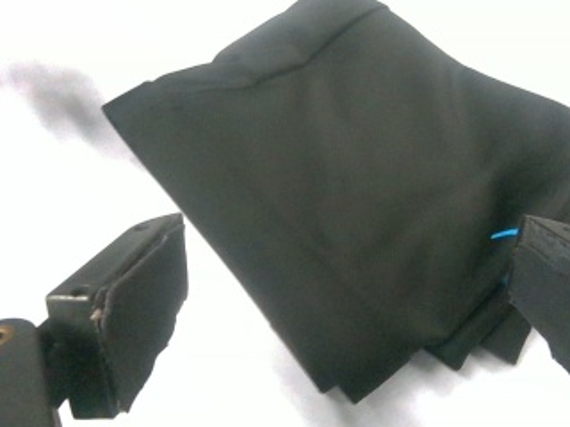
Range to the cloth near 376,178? Approx. 7.3 inches
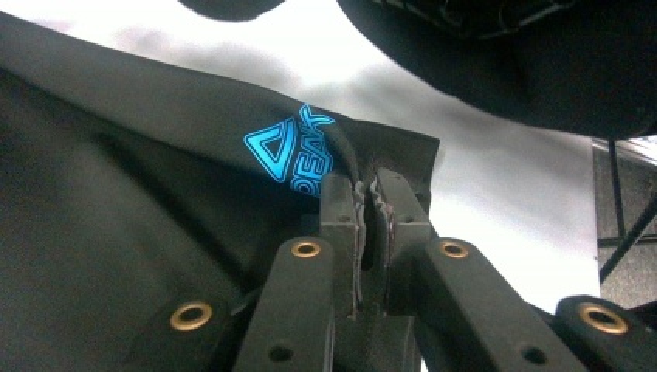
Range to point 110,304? Approx. 4.5 inches
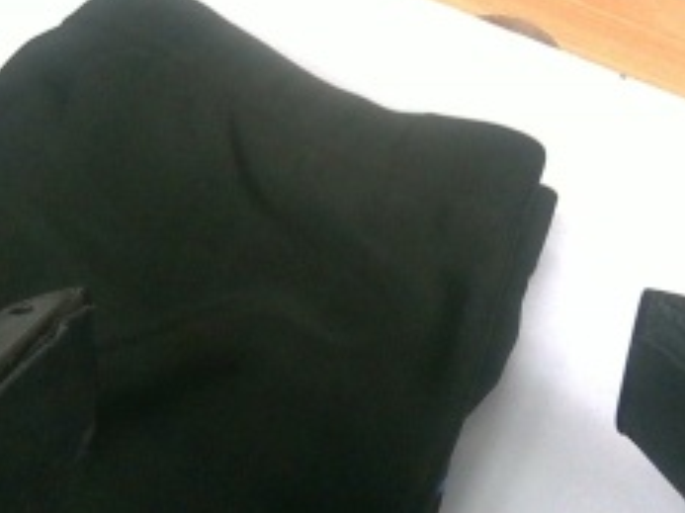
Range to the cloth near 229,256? Approx. 7.1 inches
